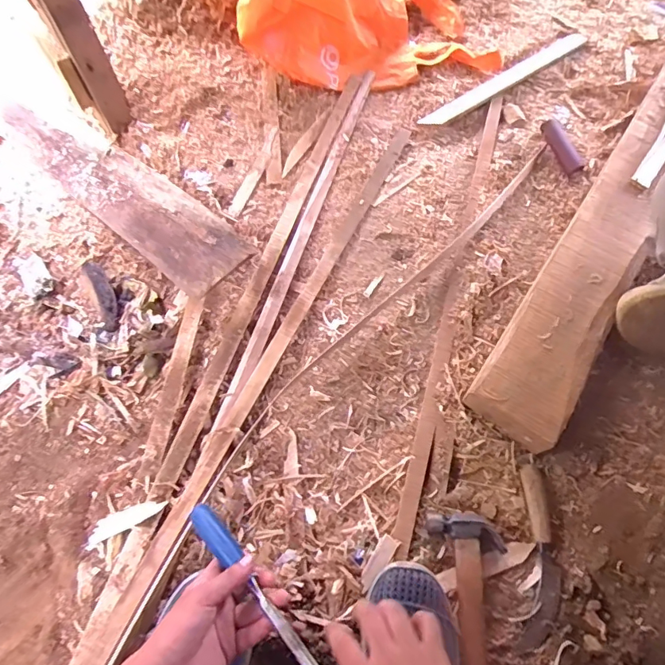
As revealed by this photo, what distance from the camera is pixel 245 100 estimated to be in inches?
35.19

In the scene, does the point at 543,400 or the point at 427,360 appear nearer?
the point at 543,400

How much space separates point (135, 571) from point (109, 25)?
0.920 metres

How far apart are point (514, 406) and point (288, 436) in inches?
11.86

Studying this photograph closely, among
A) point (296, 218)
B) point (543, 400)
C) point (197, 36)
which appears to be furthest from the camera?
point (197, 36)

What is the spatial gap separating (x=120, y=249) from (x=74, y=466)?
1.098ft

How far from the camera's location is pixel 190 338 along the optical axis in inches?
27.79

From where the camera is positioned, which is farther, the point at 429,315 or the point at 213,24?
the point at 213,24

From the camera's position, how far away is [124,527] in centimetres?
60.3

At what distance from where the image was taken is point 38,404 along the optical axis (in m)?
0.689

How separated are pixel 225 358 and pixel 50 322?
282 mm

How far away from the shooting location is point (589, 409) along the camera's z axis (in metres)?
0.652

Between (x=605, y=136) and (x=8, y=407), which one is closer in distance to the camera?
(x=8, y=407)

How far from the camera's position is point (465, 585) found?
0.562m

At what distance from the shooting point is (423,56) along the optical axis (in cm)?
95.0

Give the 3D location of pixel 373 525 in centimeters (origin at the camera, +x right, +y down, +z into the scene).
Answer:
(5.2, 23.9, 60.1)

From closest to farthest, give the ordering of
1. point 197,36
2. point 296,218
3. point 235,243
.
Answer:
point 235,243 → point 296,218 → point 197,36

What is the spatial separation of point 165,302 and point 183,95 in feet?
1.335

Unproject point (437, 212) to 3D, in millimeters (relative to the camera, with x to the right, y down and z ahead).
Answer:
(179, -204, 793)

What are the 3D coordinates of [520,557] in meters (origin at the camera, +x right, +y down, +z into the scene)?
(0.232, 0.276, 0.584)

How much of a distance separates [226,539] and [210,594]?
8.5cm

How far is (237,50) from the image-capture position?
0.918 metres

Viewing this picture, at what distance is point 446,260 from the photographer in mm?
744
